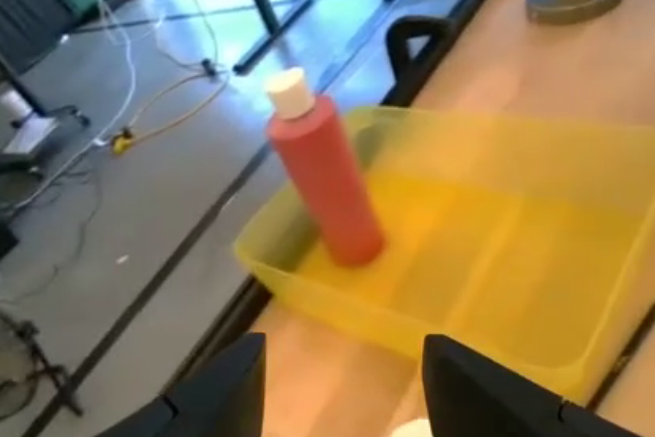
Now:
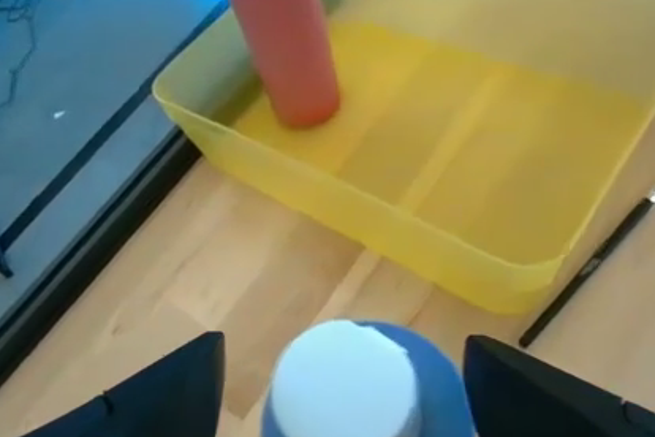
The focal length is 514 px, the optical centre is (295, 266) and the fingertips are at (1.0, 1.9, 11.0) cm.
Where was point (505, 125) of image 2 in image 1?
[526, 248]
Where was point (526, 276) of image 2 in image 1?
[558, 377]
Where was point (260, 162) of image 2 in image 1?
[323, 299]
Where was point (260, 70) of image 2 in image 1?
[316, 222]
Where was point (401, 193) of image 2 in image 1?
[445, 316]
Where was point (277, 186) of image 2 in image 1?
[339, 318]
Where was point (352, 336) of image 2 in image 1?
[424, 429]
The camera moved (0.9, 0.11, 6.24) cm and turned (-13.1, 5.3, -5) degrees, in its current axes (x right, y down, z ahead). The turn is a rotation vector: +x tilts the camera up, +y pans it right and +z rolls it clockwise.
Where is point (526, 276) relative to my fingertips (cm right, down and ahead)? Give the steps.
Match in image 1: (558, 377)
Lens distortion: small
Without the rotation = (558, 377) rotated by (13.1, -5.3, 5) degrees = (490, 275)
Shift in x = 490 − 526 = -36 px
Pixels from centre = 490 − 295 = 195 px
Depth = (focal length × move right − pixels from centre × move ahead) / shift = (514 × 0.9 − 195 × 6.24) / (-36) = (462.6 − 1216.8) / (-36) = -754.2 / (-36) = 21.0 cm
Right of the camera = (x − centre x) × depth / focal length = (526 − 295) × 21.0 / 514 = 9.4 cm
Down from the camera = (y − centre y) × depth / focal length = (276 − 266) × 21.0 / 514 = 0.4 cm
From the fingertips = (right, down, depth) − fingertips = (9.4, 0.4, 21.0) − (1.0, 1.9, 11.0) = (8.4, -1.5, 10.0) cm
Would closing now pinch that exact spot? no
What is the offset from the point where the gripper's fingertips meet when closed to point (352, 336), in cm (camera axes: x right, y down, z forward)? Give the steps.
Match in image 1: (424, 429)
Lens distortion: small
Without the rotation = (424, 429) rotated by (13.1, -5.3, 5) degrees = (361, 313)
Shift in y = 313 − 336 = -23 px
Pixels from centre = 313 − 266 = 47 px
Depth = (focal length × move down − pixels from centre × move ahead) / shift = (514 × 0.11 − 47 × 6.24) / (-23) = (56.54 − 293.28) / (-23) = -236.74 / (-23) = 10.3 cm
Right of the camera = (x − centre x) × depth / focal length = (352 − 295) × 10.3 / 514 = 1.1 cm
Down from the camera = (y − centre y) × depth / focal length = (336 − 266) × 10.3 / 514 = 1.4 cm
From the fingertips = (right, down, depth) − fingertips = (1.1, 1.4, 10.3) − (1.0, 1.9, 11.0) = (0.1, -0.5, -0.7) cm
Would closing now pinch that exact spot? yes
